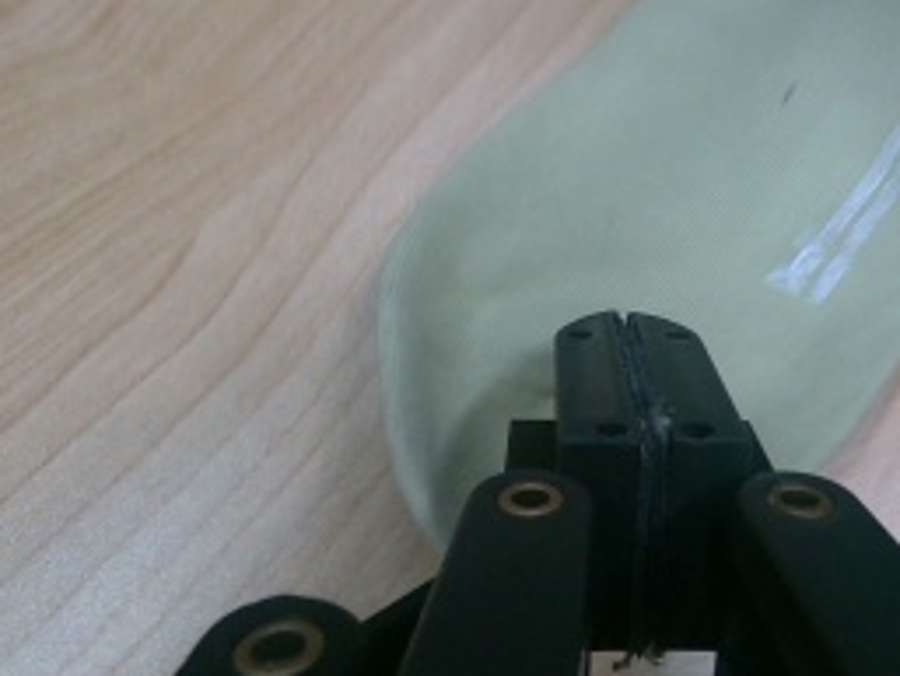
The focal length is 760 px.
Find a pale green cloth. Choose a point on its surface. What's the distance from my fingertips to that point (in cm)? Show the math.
Where the fingertips would meet: pixel (614, 404), depth ≈ 11.4 cm
Pale green cloth: pixel (737, 183), depth ≈ 13.7 cm
Ahead = object depth - fingertip depth = 13.7 - 11.4 = 2.3 cm
Right of the fingertips ≈ 2.4 cm
Down from the fingertips ≈ -3.8 cm
Distance = √(ahead² + right² + down²) = √(2.3² + 2.4² + (-3.8)²) = 5.0 cm
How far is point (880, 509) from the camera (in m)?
0.115
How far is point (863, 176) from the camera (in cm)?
14.0
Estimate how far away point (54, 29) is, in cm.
14.3
